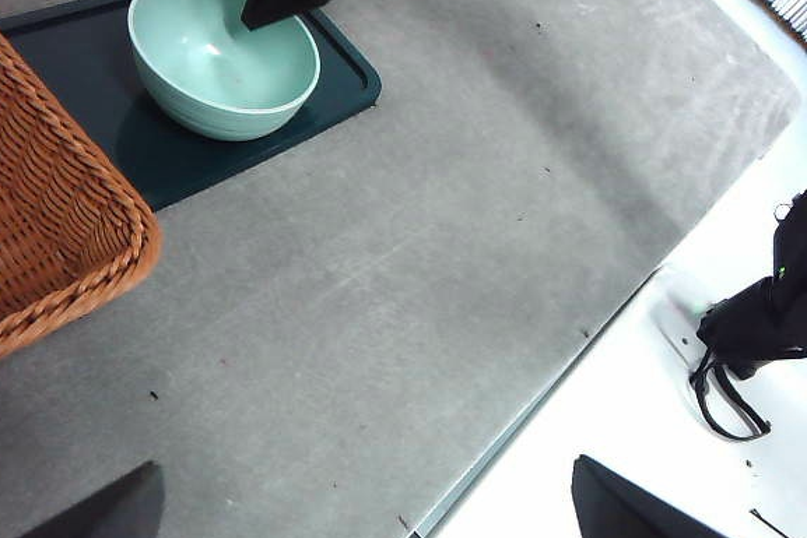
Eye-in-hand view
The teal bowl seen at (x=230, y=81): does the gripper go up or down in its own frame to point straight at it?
up
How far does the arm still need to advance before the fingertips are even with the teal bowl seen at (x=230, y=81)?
about 38.9 centimeters
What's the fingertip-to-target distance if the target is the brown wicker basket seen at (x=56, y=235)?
about 29.7 centimeters
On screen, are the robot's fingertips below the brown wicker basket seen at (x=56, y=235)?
yes
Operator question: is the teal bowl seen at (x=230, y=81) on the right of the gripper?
no
